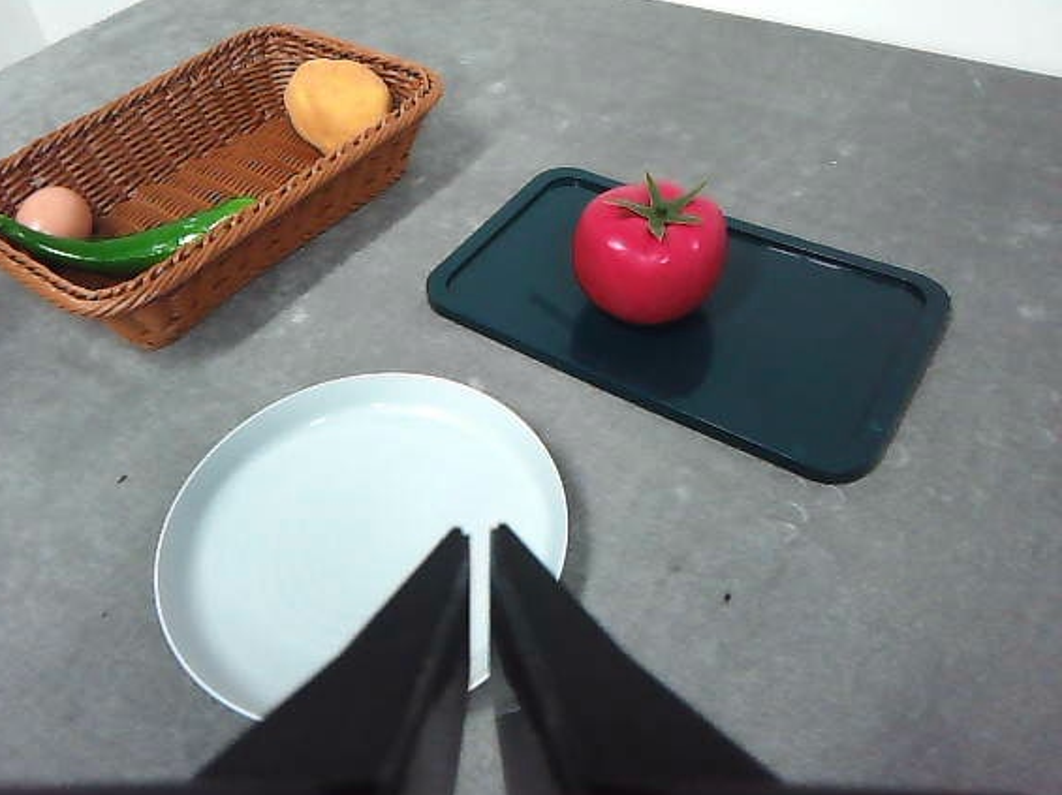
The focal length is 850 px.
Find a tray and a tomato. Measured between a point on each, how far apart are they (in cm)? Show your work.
Tray: at (799, 356), depth ≈ 45.2 cm
Tomato: at (649, 249), depth ≈ 43.4 cm
Gap in the image plane ≈ 10.0 cm
Depth gap = 45.2 − 43.4 = 1.8 cm
Total distance = √(gap in the image plane² + depth gap²) = √(10.0² + 1.8²) = 10.2 cm
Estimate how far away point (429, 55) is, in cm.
73.6
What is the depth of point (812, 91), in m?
0.65
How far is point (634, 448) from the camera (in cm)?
42.4
